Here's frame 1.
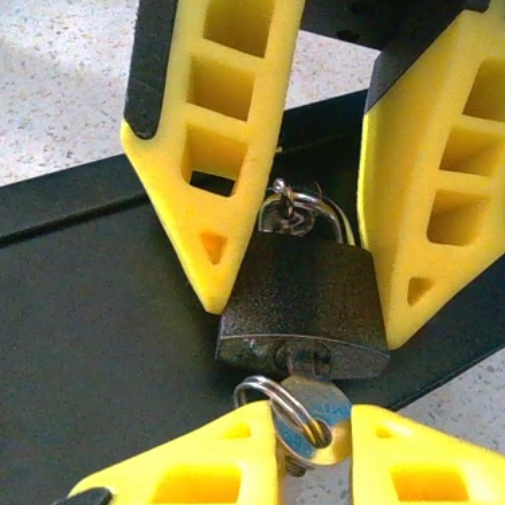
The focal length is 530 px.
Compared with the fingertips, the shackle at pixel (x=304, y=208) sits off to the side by 0.3 centimeters to the left.
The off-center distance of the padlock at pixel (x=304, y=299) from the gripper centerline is 0.2 centimeters to the left.
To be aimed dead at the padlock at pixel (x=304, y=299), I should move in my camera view up.
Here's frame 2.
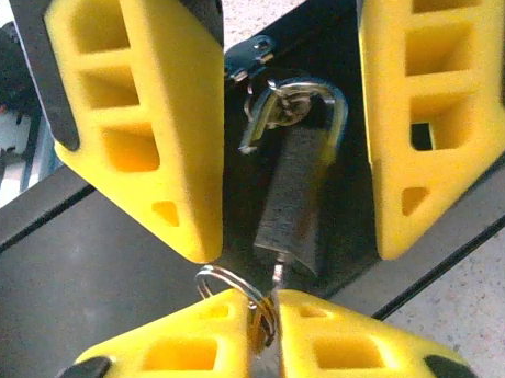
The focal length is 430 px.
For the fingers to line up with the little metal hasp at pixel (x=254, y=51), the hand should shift 0.3 centimeters to the left.
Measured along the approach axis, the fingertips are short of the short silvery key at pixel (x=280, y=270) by 1.4 centimeters.
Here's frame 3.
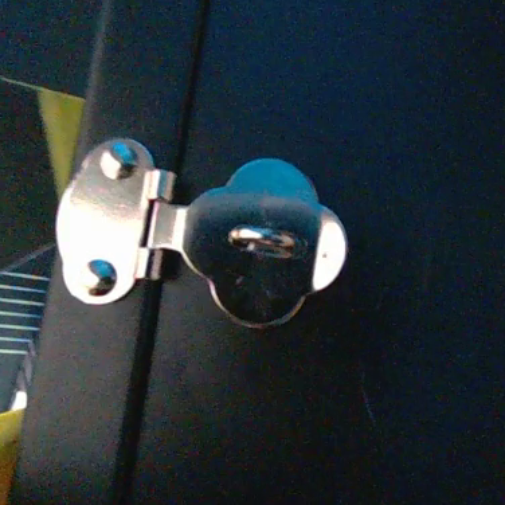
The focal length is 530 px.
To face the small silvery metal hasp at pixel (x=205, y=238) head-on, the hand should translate 1.4 centimeters to the left and 4.2 centimeters up.
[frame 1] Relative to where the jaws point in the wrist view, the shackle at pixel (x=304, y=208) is 1.9 centimeters up.
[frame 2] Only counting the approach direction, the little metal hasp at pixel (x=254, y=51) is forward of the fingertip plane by 7.9 centimeters.
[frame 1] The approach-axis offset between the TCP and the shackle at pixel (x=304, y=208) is 5.6 centimeters.
